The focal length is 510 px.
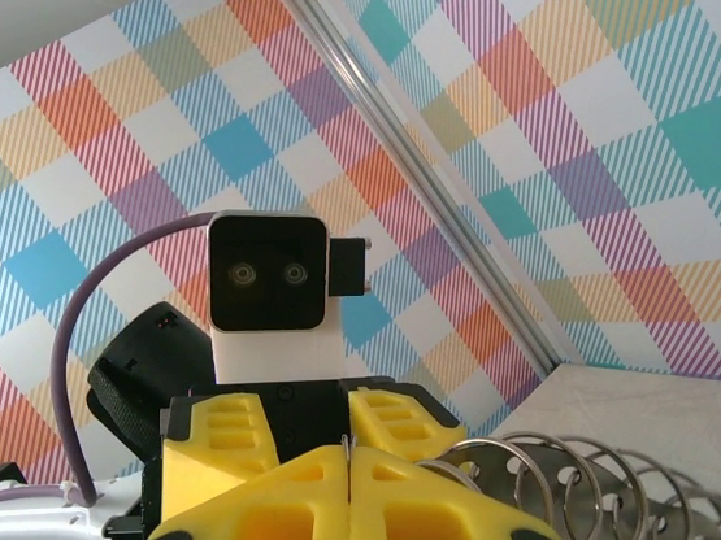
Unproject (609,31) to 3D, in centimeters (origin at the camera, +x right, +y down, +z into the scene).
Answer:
(25.5, -24.4, 53.5)

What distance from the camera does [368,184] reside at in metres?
0.92

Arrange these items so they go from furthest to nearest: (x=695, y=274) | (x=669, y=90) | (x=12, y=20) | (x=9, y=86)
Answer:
(x=12, y=20) > (x=9, y=86) > (x=695, y=274) > (x=669, y=90)

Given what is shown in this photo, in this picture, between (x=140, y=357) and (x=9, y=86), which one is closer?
(x=140, y=357)

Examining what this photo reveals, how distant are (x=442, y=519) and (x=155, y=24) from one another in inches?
36.97

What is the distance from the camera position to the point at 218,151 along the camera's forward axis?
0.84m

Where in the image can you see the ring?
(594, 508)

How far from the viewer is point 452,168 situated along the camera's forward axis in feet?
2.89

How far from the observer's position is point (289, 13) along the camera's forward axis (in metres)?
0.90

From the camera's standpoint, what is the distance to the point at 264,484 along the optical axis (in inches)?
2.94

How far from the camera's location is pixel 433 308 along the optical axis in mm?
935

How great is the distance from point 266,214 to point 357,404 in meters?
0.07

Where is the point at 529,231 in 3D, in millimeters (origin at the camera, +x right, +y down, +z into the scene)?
(268, -61, 824)

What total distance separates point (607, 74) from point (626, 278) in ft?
0.95

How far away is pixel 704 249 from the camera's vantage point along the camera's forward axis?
598 millimetres

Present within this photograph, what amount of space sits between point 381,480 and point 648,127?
0.60m

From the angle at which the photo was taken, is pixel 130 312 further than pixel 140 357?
Yes

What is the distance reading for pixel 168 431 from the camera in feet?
0.41
